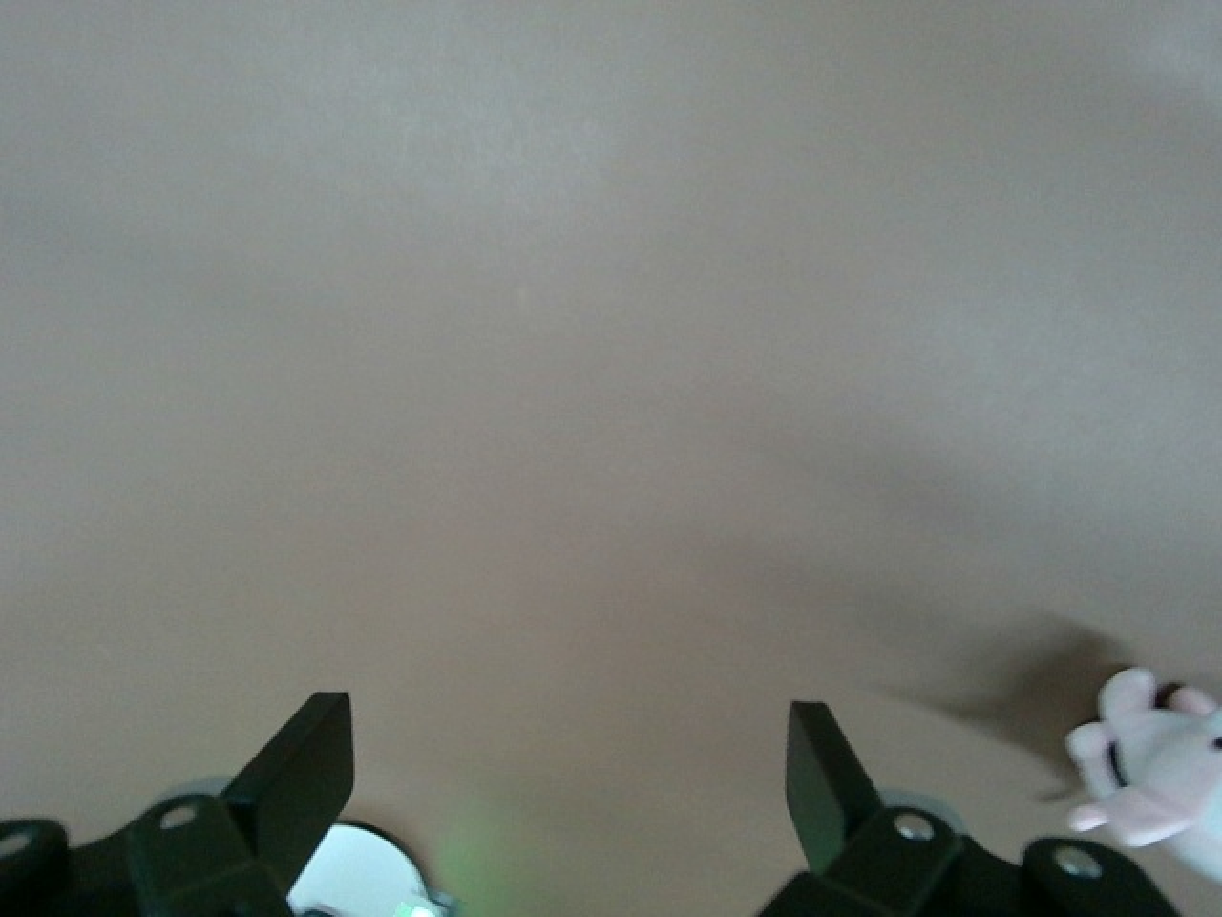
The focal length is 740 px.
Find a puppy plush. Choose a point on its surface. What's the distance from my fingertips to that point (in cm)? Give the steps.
Where the fingertips would meet: pixel (570, 746), depth ~ 16.4 cm
Puppy plush: pixel (1156, 774), depth ~ 52.1 cm
Forward = object depth - fingertip depth = 52.1 - 16.4 = 35.7 cm
Right of the fingertips ~ 39.3 cm
Down from the fingertips ~ 15.6 cm
Distance = sqrt(forward**2 + right**2 + down**2) = sqrt(35.7**2 + 39.3**2 + 15.6**2) = 55.3 cm
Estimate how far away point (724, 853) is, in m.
0.642
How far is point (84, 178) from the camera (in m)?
0.551
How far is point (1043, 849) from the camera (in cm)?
10.2
